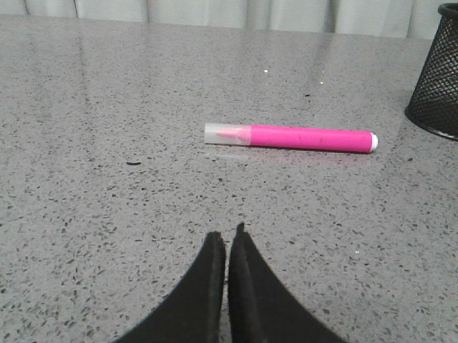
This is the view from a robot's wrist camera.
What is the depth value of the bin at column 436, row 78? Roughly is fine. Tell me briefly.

Around 0.29 meters.

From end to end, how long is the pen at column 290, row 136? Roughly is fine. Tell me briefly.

Around 0.13 meters long.

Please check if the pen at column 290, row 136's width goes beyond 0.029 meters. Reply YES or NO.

NO

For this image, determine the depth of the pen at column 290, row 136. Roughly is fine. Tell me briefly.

0.26 meters.

